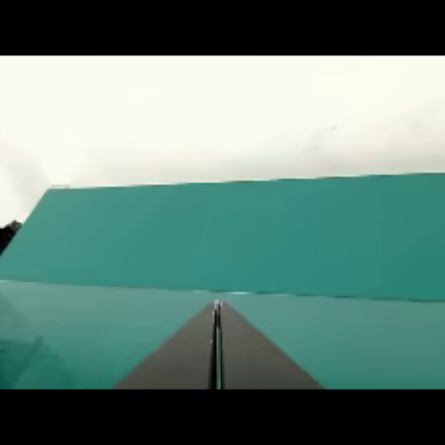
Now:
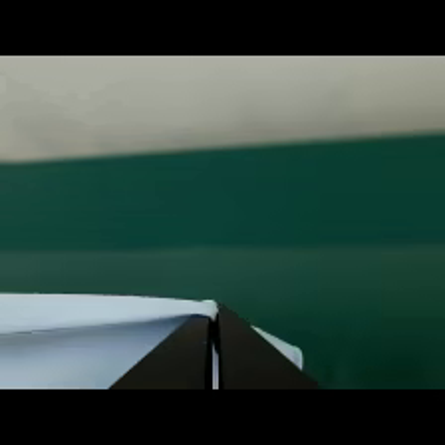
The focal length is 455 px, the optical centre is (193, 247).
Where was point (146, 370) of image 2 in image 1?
on the gripper
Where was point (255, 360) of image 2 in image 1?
on the gripper
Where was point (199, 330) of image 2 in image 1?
on the gripper
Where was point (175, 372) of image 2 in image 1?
on the gripper
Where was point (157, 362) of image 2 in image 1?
on the gripper
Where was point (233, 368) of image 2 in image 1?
on the gripper
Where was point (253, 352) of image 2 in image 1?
on the gripper
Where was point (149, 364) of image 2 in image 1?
on the gripper
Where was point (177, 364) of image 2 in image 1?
on the gripper
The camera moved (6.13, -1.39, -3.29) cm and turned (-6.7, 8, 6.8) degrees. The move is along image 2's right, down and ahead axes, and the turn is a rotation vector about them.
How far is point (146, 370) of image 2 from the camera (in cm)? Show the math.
In image 1: it moves with the camera, so can't triangulate
Depth by eye: about 11.2 cm
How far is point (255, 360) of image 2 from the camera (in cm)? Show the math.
In image 1: it moves with the camera, so can't triangulate
Depth by eye: about 11.9 cm
